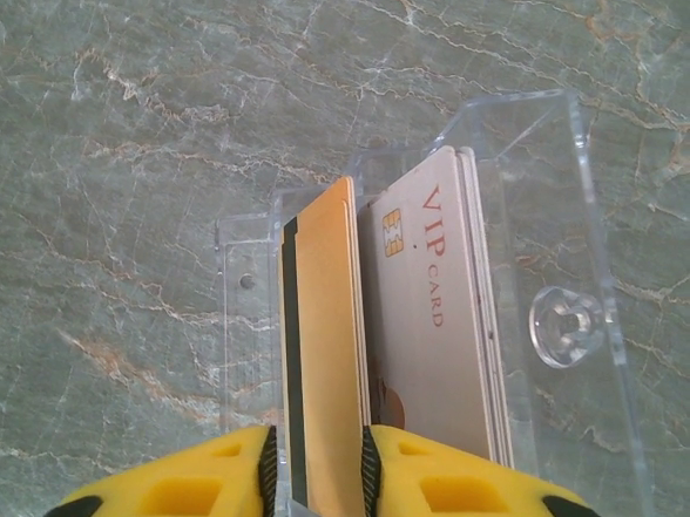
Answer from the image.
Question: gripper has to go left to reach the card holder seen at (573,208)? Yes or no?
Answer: No

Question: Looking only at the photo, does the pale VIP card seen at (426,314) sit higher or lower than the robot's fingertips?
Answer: Higher

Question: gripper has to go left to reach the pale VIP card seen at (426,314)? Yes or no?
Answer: No

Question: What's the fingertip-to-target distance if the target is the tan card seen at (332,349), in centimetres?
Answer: Approximately 3 centimetres

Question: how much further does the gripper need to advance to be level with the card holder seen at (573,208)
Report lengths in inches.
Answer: Approximately 5 inches

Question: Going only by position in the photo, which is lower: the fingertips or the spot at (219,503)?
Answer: The spot at (219,503)

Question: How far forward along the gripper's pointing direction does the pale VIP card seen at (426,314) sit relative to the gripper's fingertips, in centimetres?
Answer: Approximately 2 centimetres

